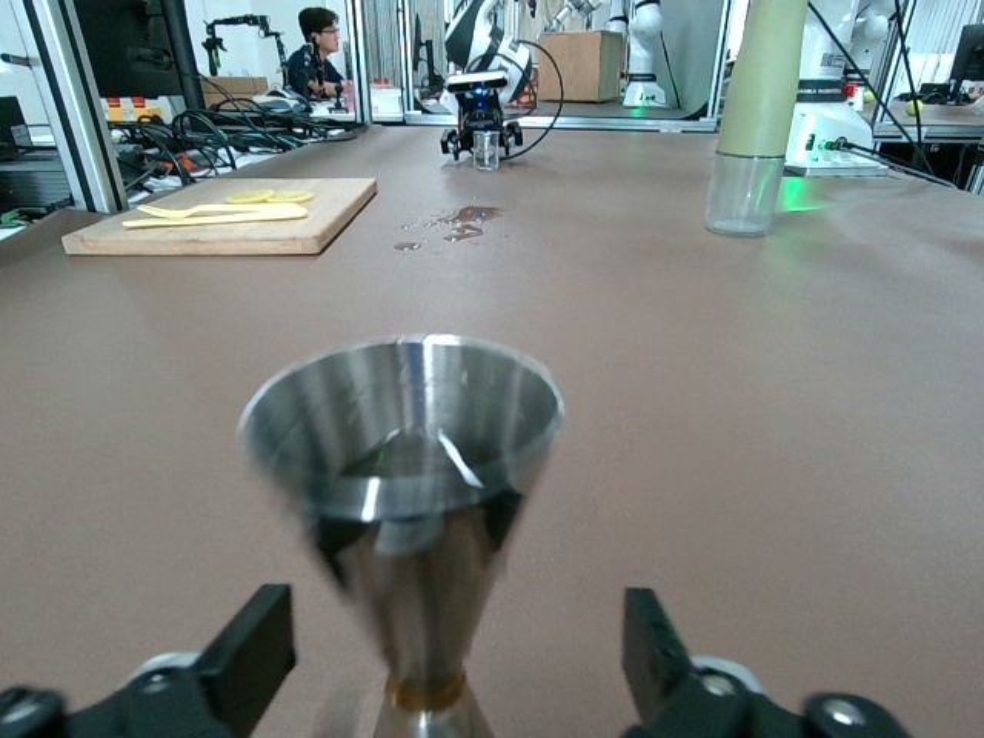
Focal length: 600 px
Question: To point the jaws dead-on at the jigger, how much should they move horizontally and vertically in the gripper's own frame? Answer in meters.
Answer: left 0.007m / up 0.053m

Question: What's the depth to the jigger? Answer in meters.
Answer: 0.113m

